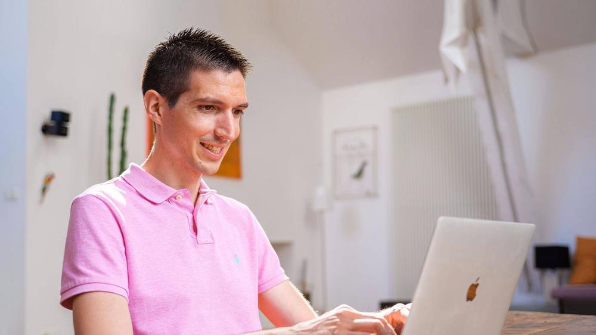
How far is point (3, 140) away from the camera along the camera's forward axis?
484 cm

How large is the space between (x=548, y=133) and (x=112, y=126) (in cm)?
446

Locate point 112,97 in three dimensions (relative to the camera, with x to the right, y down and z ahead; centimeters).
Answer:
(-150, -57, 532)

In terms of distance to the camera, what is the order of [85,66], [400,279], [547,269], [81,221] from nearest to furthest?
[81,221]
[85,66]
[547,269]
[400,279]

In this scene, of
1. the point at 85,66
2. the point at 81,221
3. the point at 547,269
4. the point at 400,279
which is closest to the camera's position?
the point at 81,221

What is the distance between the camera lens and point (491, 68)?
5.87 metres

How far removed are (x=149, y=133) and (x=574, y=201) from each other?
4.35m

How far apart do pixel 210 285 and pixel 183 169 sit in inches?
10.7

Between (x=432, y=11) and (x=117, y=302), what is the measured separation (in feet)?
20.9

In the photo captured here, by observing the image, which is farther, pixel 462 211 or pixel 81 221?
pixel 462 211

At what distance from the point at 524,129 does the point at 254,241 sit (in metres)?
6.12

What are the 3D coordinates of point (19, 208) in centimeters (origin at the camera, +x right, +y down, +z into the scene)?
(-202, 30, 478)

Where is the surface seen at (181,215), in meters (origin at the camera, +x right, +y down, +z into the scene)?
(-0.25, 0.10, 1.43)

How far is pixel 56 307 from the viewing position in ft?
16.1

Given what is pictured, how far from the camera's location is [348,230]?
27.4 feet

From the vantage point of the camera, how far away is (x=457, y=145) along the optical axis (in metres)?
7.44

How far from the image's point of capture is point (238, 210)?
1642 mm

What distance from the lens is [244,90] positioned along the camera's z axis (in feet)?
5.02

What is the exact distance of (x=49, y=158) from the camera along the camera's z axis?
497 cm

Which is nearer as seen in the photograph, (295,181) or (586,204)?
(586,204)

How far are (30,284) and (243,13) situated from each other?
391 cm

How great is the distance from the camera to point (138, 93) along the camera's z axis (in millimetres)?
5883

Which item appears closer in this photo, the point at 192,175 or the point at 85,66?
the point at 192,175
